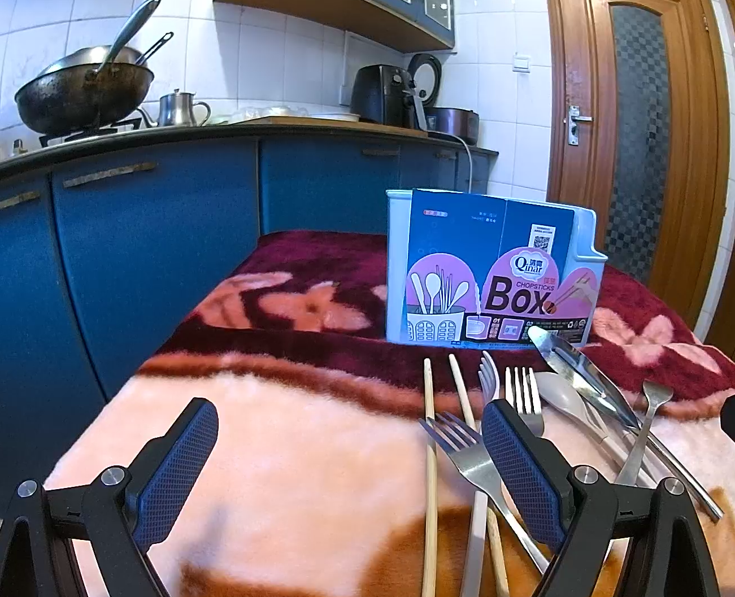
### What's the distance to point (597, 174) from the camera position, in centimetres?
~118.6 cm

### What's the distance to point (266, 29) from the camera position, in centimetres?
~94.8 cm

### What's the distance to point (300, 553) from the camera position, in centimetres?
~11.1 cm

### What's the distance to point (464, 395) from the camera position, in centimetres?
~20.0 cm

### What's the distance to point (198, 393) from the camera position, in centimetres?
~19.7 cm

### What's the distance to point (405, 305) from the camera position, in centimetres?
~25.9 cm

